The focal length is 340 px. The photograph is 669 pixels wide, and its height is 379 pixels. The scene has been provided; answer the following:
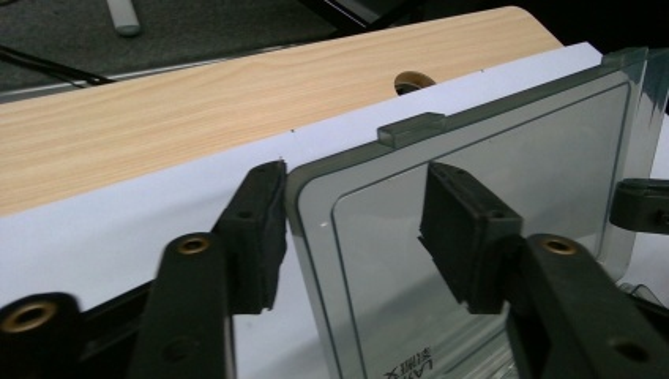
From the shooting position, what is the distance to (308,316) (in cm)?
19.3

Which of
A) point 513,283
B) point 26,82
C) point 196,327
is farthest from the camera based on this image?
point 26,82

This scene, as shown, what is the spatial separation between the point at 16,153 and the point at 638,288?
392mm

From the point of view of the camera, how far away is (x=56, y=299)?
63 millimetres

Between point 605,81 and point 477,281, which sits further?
point 605,81

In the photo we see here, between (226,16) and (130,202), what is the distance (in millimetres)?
1209

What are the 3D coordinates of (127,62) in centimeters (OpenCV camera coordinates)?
(-62.0, -38.1, 102.2)

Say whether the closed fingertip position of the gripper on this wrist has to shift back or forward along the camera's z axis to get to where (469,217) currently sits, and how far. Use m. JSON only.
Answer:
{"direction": "back", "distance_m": 0.032}

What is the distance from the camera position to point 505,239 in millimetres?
77

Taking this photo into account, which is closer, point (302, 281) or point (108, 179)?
point (302, 281)

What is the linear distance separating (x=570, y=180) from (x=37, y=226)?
0.282 metres

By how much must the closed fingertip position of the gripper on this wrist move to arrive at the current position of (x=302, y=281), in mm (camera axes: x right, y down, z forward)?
(-29, 48, 88)

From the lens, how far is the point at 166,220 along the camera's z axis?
199mm

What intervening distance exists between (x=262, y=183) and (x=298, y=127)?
19.2 cm

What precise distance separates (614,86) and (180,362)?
208 mm

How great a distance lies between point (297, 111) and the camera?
286 millimetres

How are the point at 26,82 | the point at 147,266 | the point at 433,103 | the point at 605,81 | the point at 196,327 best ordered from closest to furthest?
the point at 196,327 < the point at 605,81 < the point at 147,266 < the point at 433,103 < the point at 26,82

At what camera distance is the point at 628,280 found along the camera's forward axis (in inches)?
9.99

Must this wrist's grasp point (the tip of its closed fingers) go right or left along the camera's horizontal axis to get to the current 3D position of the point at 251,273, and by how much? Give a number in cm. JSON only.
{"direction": "left", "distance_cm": 2.9}

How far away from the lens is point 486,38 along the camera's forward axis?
0.400m

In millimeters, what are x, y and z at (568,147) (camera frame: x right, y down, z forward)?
(114, -20, 164)

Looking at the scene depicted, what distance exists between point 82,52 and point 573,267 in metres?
1.291

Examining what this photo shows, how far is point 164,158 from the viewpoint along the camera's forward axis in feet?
0.787

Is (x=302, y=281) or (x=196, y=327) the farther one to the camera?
(x=302, y=281)

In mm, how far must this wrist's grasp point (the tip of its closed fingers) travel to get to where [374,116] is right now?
174

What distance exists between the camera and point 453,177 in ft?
0.316

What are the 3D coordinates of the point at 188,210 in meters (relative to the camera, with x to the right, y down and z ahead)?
(-0.087, 0.013, 0.205)
